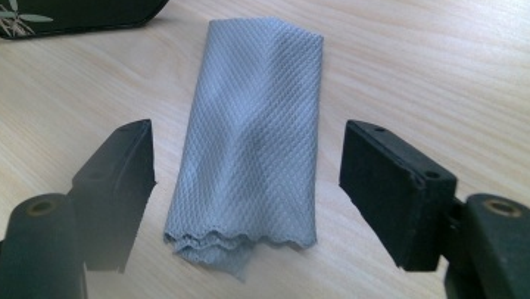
Question: Whats the length of the grey cloth at (255, 139)
Give it in millimetres. Answer in JSON.
Answer: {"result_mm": 139}

Question: How wide is the grey cloth at (255, 139) from the gripper's point of view, in millimetres? Answer in JSON.
Answer: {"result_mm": 69}

Question: What distance separates the grey cloth at (255, 139) from the camera, in millimetres? Answer in JSON.
Answer: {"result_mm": 160}

